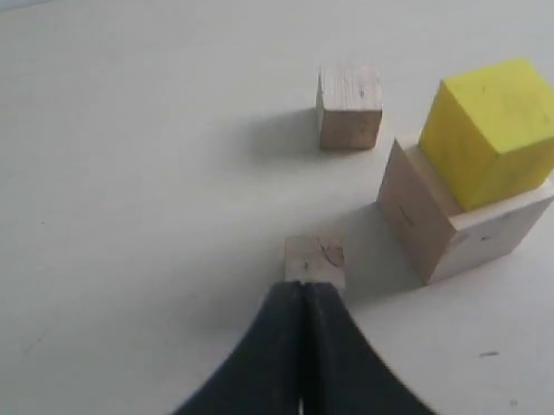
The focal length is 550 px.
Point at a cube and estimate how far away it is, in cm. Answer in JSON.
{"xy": [498, 129], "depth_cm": 30.9}
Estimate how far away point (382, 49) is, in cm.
55.2
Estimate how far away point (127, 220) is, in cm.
42.4
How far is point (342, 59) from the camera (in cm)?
54.1
